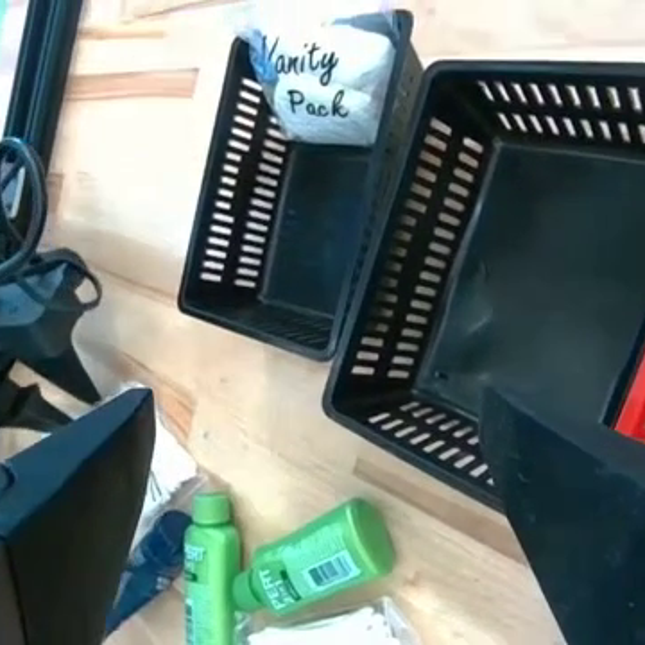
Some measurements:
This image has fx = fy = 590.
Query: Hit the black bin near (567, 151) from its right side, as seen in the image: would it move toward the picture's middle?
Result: yes
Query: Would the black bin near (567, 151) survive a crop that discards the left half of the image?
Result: yes
